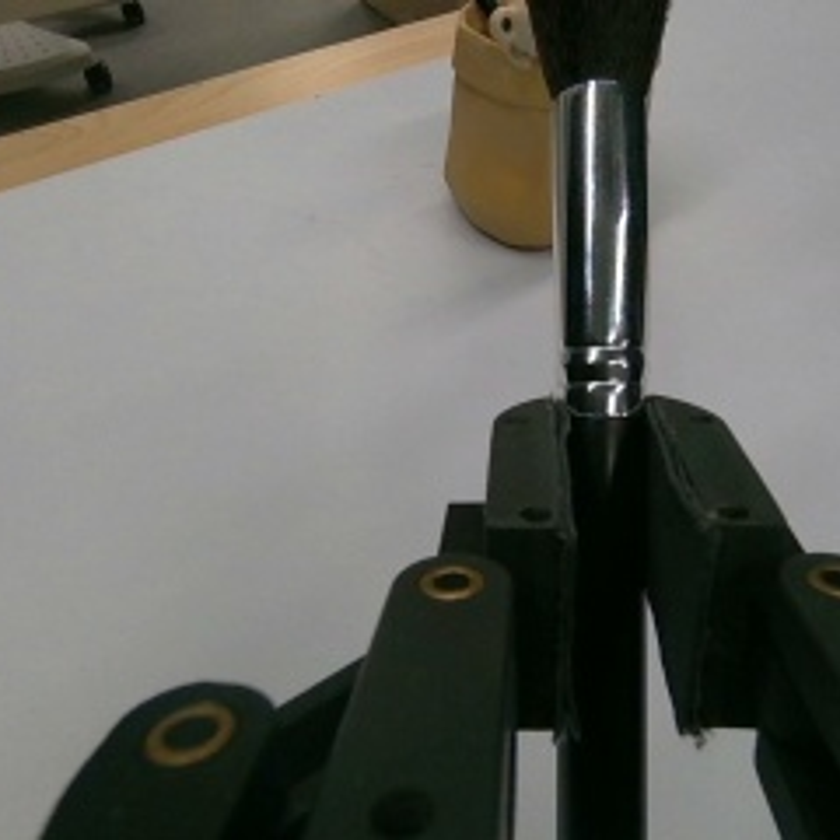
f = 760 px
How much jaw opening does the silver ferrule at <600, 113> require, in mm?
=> 10 mm
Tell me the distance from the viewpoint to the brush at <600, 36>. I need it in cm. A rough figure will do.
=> 9 cm
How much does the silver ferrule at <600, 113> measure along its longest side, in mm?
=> 39 mm
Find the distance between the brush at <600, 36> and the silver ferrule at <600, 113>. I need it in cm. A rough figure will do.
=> 1 cm
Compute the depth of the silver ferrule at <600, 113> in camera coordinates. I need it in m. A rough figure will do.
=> 0.09 m
